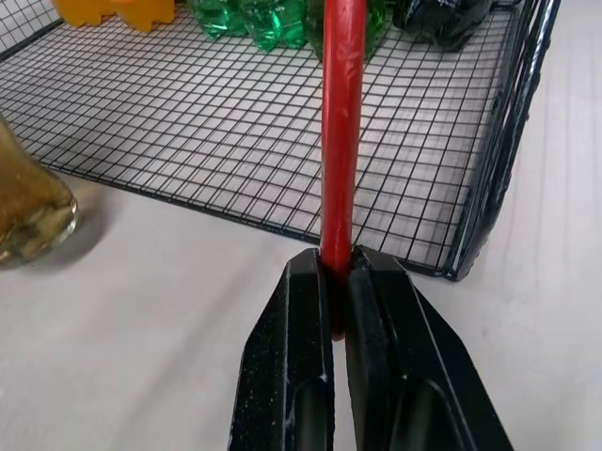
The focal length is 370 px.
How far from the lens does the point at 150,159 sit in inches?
9.88

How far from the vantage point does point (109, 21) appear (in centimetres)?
41.3

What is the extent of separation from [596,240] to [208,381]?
7.14 inches

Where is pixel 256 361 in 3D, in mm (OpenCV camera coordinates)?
(-7, 23, 63)

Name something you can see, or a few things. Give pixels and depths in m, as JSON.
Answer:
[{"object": "red bottle opener", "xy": [341, 122], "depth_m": 0.074}]

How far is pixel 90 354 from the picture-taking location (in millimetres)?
169

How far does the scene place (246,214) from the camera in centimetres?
20.7

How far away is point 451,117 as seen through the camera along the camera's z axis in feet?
0.756

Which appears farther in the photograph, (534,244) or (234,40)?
(234,40)

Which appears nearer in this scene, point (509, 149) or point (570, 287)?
point (509, 149)

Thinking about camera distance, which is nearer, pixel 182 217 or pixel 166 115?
pixel 182 217

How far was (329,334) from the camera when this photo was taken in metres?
0.065

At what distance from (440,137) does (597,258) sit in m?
0.102

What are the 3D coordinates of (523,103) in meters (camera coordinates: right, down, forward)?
(0.061, -0.033, 0.098)

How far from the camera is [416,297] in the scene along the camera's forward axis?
0.071m

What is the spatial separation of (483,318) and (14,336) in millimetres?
219

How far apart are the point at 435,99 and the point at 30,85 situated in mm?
363

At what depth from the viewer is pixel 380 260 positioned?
83 mm
